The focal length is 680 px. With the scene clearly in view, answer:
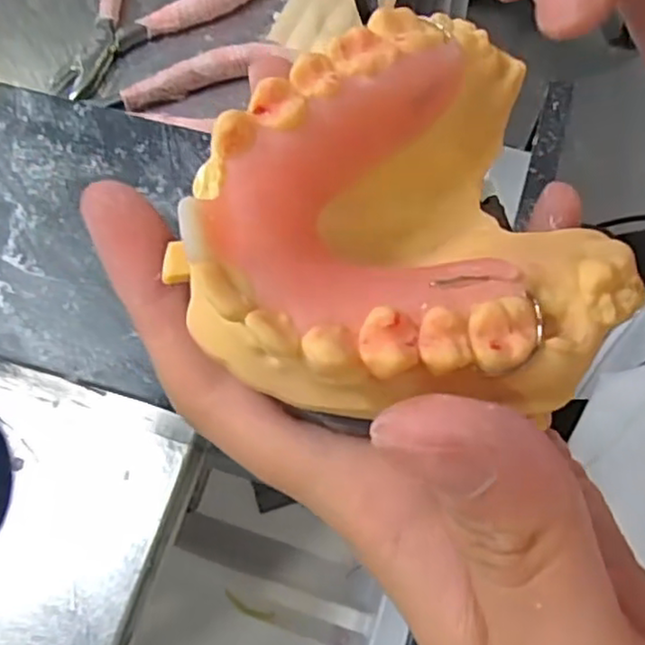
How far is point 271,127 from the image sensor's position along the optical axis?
0.350 feet

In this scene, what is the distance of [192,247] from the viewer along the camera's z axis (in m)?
0.098

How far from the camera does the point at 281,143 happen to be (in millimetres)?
106

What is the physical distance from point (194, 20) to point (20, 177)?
158mm

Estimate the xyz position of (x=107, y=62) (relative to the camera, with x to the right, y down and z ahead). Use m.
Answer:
(-0.100, -0.122, 0.318)

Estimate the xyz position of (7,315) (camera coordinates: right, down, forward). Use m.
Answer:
(-0.086, -0.002, 0.189)

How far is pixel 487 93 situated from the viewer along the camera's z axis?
0.122 m

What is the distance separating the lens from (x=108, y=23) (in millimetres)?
316

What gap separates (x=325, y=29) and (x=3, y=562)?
0.261 metres

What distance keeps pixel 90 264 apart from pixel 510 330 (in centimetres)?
13.3

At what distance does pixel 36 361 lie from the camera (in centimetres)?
18.5

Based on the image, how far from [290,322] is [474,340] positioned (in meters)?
0.027

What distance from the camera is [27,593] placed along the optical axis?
24.5 centimetres

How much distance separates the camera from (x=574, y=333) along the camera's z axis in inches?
4.20

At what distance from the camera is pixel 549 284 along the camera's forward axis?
4.25 inches

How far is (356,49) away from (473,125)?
0.088 ft

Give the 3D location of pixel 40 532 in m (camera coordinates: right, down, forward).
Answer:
(-0.103, 0.076, 0.253)

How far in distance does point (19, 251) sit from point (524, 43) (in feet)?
4.056
